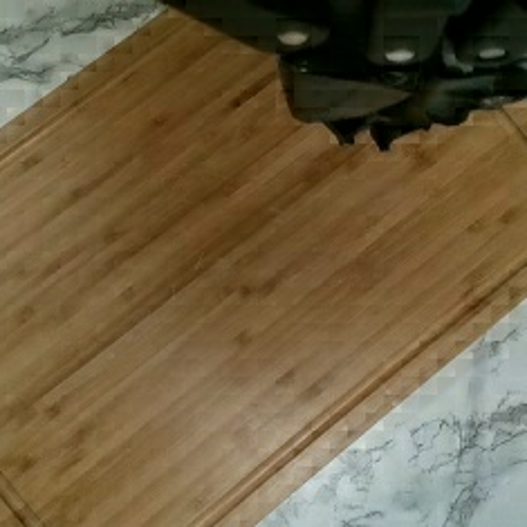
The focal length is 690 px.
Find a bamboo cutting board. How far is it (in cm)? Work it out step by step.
Location: (202, 303)
Edges: (79, 73), (351, 441)
Size in the image = sqrt((351 - 79)^2 + (441 - 73)^2) = 458 px
True size: about 29.4 cm
Depth = focal length * true size / size in the image = 690 * 29.4 / 458 = 44.3 cm
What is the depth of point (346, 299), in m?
0.42
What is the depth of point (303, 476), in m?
0.41
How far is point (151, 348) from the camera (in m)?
0.42
